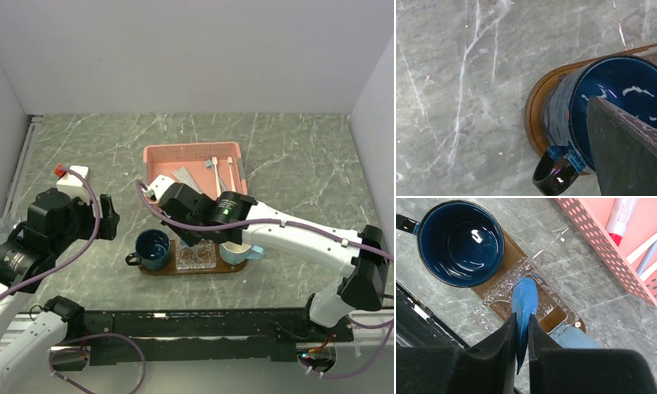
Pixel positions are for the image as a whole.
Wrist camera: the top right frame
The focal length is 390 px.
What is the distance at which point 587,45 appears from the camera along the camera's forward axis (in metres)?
0.394

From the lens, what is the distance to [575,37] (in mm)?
392

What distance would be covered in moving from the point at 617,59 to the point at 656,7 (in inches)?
6.62

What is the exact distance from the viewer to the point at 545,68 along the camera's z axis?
383 millimetres

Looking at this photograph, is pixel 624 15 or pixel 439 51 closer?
pixel 439 51

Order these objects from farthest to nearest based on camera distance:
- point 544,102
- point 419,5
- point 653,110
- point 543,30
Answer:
1. point 543,30
2. point 419,5
3. point 544,102
4. point 653,110

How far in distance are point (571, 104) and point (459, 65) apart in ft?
0.461

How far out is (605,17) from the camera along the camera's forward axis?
40.0cm

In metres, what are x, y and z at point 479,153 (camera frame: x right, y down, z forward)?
(-0.045, 0.051, 0.365)

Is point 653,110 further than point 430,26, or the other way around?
point 430,26

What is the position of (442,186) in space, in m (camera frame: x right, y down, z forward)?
(-0.077, 0.081, 0.356)

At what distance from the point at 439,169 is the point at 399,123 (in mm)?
56

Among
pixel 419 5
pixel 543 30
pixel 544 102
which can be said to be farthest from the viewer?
pixel 543 30

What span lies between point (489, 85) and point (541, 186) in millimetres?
128

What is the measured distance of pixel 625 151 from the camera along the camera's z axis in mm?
113

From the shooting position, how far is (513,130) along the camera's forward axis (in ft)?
1.223

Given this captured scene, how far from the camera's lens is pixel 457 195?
1.176ft

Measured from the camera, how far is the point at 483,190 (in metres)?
0.364

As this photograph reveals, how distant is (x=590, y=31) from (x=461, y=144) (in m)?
0.172

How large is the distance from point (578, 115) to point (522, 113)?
10.0 cm

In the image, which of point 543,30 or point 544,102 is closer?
point 544,102

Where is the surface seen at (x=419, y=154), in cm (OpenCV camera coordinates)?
(-9.9, 5.2, 35.3)

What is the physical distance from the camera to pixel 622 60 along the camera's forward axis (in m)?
0.281
